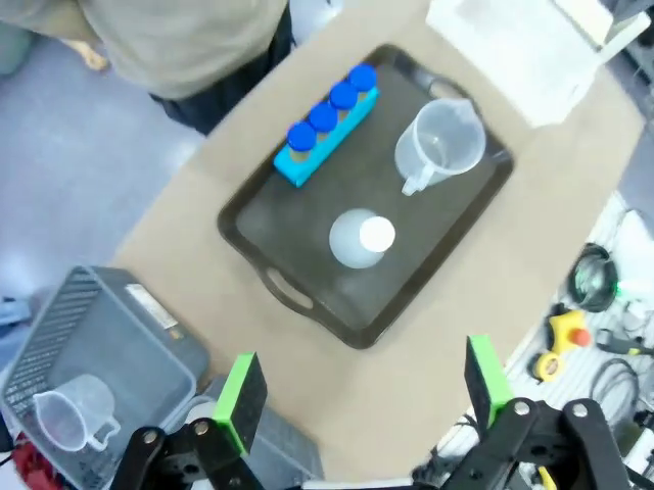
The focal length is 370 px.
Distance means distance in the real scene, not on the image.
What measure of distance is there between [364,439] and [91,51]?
1.865 meters

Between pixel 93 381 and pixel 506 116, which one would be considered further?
pixel 506 116

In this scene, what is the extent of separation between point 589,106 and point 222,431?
79.8 cm

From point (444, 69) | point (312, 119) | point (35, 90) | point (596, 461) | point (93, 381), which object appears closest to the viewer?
point (596, 461)

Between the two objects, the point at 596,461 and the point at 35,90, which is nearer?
the point at 596,461

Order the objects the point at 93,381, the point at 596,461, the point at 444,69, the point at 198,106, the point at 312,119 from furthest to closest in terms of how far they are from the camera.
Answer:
the point at 198,106
the point at 444,69
the point at 93,381
the point at 312,119
the point at 596,461

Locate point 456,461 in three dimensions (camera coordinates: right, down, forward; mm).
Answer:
(279, 465, 693)

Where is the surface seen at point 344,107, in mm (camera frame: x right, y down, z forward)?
(18, -171, 421)

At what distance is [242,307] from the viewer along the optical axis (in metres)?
0.530

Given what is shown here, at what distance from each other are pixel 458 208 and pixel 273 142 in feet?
0.978

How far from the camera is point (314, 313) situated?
1.683 feet

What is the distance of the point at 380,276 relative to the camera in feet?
1.772

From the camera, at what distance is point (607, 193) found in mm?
576

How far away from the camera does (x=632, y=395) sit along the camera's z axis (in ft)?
2.392

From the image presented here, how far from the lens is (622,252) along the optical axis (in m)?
0.689

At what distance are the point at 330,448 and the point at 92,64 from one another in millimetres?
1802

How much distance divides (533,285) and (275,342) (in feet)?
1.426

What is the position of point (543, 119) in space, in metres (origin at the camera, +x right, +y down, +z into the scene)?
(0.355, -0.218, 0.520)

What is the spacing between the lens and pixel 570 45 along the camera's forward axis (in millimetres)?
524

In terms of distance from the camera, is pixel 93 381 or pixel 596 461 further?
pixel 93 381

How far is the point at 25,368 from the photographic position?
0.410 meters

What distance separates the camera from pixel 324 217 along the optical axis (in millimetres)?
533

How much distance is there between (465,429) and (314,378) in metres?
0.400
